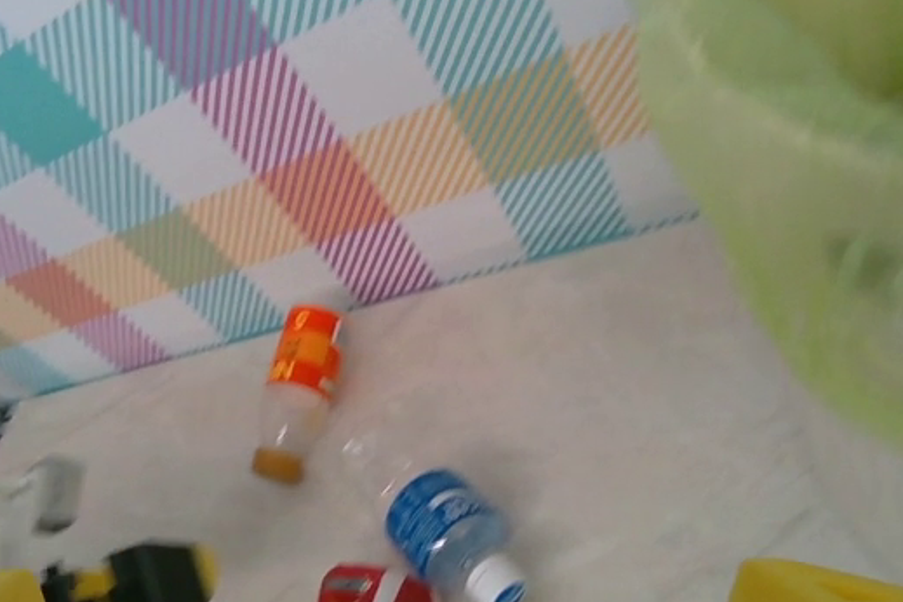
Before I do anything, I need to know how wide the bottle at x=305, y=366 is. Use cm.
5.4 cm.
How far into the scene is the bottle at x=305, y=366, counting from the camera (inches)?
22.7 in.
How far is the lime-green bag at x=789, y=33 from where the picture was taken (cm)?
17.1 cm.
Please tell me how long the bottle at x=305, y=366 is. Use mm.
152 mm.
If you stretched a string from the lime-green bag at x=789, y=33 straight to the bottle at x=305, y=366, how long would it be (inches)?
17.6 in.
